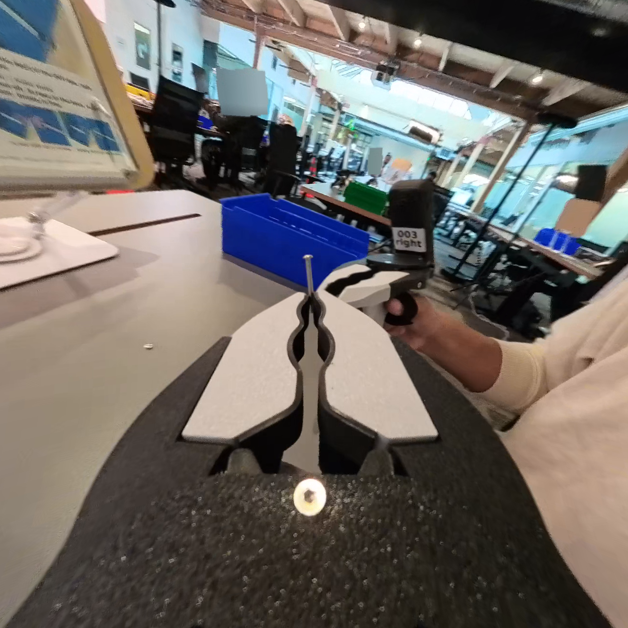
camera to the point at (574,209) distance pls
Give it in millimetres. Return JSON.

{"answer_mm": 1940}

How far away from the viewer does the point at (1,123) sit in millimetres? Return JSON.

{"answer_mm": 257}

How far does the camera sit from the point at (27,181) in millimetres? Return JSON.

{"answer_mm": 262}

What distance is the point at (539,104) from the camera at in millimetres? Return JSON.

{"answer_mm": 4849}

